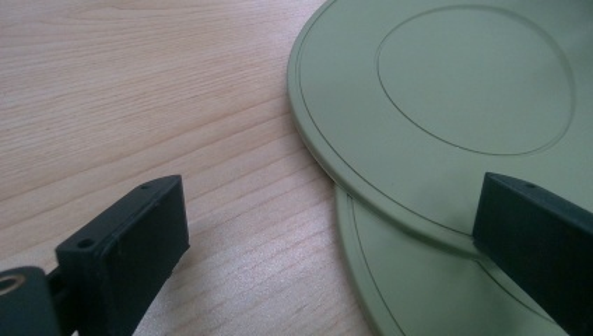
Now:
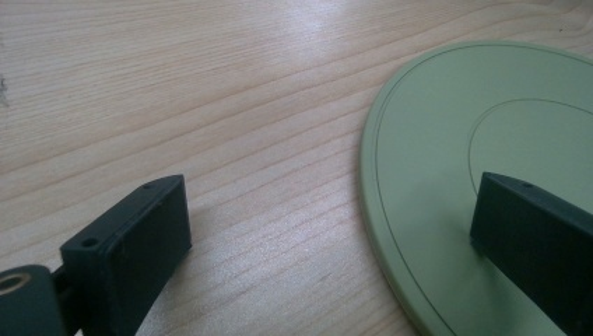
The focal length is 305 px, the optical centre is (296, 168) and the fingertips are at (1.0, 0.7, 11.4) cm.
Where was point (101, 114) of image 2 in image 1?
[79, 145]
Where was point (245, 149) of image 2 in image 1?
[223, 177]
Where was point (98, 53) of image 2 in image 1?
[79, 84]
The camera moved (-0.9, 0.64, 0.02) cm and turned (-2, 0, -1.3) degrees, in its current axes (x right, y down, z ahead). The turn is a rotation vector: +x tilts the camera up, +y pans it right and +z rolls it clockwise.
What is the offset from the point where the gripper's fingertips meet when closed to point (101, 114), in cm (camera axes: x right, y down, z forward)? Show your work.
In image 1: (79, 145)
Lens distortion: small
Without the rotation = (79, 145) rotated by (2, 0, 1.3) degrees = (79, 129)
Shift in x = 79 - 101 = -22 px
Pixels from centre = 79 - 296 = -217 px
Depth = (focal length * move right - pixels from centre * move ahead) / shift = (305 * (-0.9) - (-217) * 0.02) / (-22) = (-274.5 - (-4.34)) / (-22) = -270.16 / (-22) = 12.3 cm
Right of the camera = (x - centre x) * depth / focal length = (101 - 296) * 12.3 / 305 = -7.9 cm
Down from the camera = (y - centre y) * depth / focal length = (114 - 168) * 12.3 / 305 = -2.2 cm
From the fingertips = (right, down, depth) - fingertips = (-7.9, -2.2, 12.3) - (1.0, 0.7, 11.4) = (-8.9, -2.9, 0.9) cm
Is that point where the fingertips would close? no
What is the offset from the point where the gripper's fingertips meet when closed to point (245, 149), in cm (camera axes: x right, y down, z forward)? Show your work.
In image 1: (223, 177)
Lens distortion: small
Without the rotation = (223, 177) rotated by (2, 0, 1.3) degrees = (223, 165)
Shift in x = 223 - 245 = -22 px
Pixels from centre = 223 - 296 = -73 px
Depth = (focal length * move right - pixels from centre * move ahead) / shift = (305 * (-0.9) - (-73) * 0.02) / (-22) = (-274.5 - (-1.46)) / (-22) = -273.04 / (-22) = 12.4 cm
Right of the camera = (x - centre x) * depth / focal length = (245 - 296) * 12.4 / 305 = -2.1 cm
Down from the camera = (y - centre y) * depth / focal length = (149 - 168) * 12.4 / 305 = -0.8 cm
From the fingertips = (right, down, depth) - fingertips = (-2.1, -0.8, 12.4) - (1.0, 0.7, 11.4) = (-3.1, -1.5, 1.0) cm
Is that point where the fingertips would close? maybe
